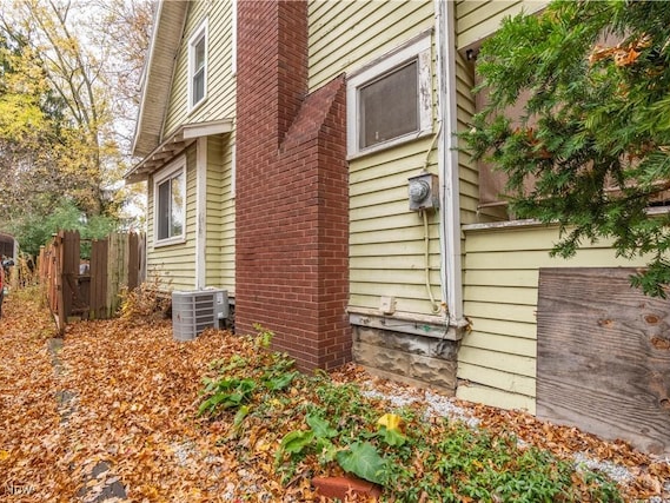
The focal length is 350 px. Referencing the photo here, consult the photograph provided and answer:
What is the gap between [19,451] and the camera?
2935mm

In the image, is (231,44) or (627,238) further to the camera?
(231,44)

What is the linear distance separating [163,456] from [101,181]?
59.3ft

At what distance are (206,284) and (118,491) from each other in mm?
4571

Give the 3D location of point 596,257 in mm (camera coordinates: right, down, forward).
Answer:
(2046, 47, 2703)

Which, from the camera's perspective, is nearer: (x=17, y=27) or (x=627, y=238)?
(x=627, y=238)

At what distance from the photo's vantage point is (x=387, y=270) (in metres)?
3.95

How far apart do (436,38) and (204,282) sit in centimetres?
548

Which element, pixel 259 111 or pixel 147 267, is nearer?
pixel 259 111

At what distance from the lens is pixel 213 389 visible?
3.49m

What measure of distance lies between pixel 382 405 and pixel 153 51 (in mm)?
9581

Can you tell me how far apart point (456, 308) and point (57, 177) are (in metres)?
19.0

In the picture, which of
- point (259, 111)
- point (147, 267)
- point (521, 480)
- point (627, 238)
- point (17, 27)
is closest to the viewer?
point (627, 238)

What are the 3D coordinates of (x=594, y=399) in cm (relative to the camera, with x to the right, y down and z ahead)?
(198, 113, 264)

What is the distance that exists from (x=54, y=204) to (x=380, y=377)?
18.4 m

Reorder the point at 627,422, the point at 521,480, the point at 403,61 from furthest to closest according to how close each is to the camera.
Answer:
the point at 403,61 > the point at 627,422 > the point at 521,480

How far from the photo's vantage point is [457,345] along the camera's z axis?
343 cm

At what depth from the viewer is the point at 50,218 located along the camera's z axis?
15212 mm

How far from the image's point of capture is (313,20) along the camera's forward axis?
200 inches

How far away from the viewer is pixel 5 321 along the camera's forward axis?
27.2 feet

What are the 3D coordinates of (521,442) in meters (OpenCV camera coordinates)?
(1.37, 1.40, 2.55)

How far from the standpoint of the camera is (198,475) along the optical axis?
2.50 m

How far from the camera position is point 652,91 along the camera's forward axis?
1025 millimetres
